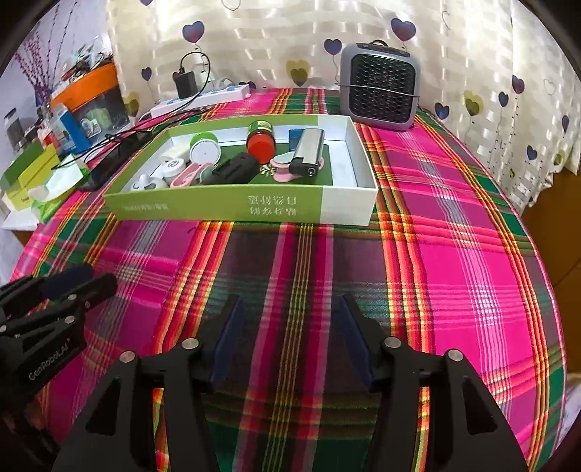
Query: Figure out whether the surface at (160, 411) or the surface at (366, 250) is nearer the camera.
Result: The surface at (160, 411).
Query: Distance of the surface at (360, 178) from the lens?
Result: 18.0 cm.
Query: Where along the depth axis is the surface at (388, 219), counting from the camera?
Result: 16.5 cm.
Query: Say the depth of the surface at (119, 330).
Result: 11.3 cm.
